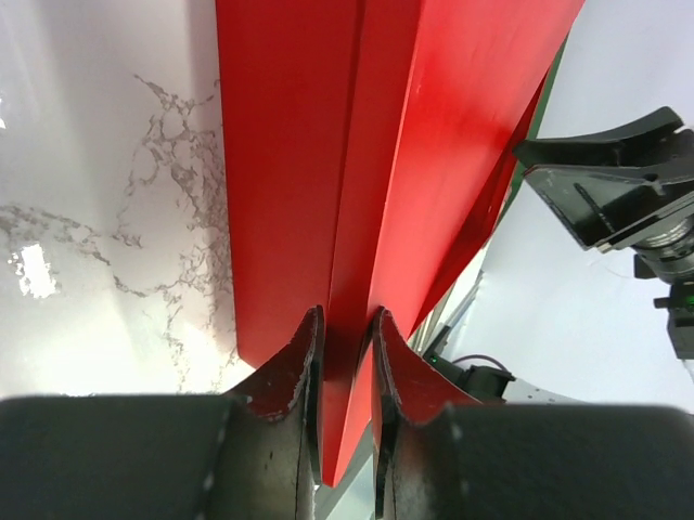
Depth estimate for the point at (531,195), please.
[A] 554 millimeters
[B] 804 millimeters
[B]
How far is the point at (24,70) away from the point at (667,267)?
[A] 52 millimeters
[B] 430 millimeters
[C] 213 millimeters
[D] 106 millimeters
[B]
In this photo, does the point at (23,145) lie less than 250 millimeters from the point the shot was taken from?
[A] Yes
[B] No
[A]
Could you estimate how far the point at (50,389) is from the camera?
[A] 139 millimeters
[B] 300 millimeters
[A]
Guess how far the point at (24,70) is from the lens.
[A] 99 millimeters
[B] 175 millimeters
[A]
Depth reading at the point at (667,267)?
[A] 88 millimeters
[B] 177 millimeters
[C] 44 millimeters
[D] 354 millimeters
[D]
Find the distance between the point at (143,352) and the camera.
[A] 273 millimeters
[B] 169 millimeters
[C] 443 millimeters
[B]
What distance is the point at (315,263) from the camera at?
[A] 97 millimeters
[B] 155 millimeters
[B]
